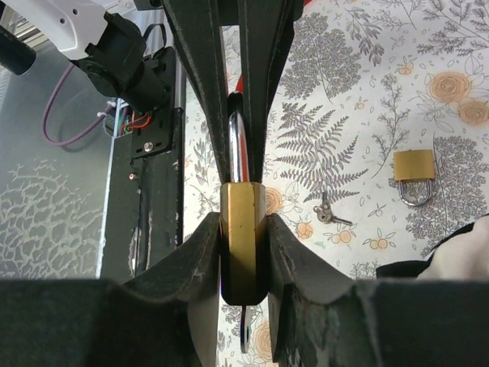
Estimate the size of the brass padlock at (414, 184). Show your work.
Real span ≈ 5.6 cm
Edges: (413, 149), (416, 205)
Span in the image = √((416 − 413)² + (205 − 149)²) = 56 px
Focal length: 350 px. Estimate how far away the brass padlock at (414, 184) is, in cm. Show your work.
Depth = focal length × real span ÷ span in the image = 350 × 5.6 ÷ 56 = 35.0 cm
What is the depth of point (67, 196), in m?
0.554
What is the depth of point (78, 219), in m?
0.524
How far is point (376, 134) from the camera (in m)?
0.389
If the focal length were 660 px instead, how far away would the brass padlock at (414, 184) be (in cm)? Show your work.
Depth = focal length × real span ÷ span in the image = 660 × 5.6 ÷ 56 = 66.0 cm
